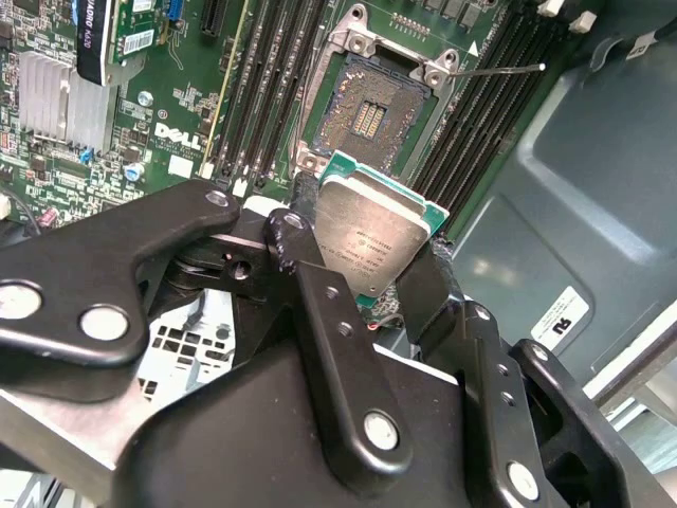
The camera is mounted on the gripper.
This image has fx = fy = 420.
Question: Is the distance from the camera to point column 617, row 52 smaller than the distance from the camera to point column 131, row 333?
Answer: No

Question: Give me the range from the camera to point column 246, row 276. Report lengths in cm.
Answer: I'd estimate 10.9 centimeters.

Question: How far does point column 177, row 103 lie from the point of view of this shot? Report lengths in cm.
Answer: Around 23.3 centimeters.

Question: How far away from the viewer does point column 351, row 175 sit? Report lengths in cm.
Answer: 13.9 centimeters or so.

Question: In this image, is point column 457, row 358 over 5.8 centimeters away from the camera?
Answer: Yes

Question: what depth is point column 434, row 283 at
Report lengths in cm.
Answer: Estimated at 13.5 centimeters.

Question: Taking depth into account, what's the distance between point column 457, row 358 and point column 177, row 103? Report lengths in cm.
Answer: Straight line: 20.7 centimeters.

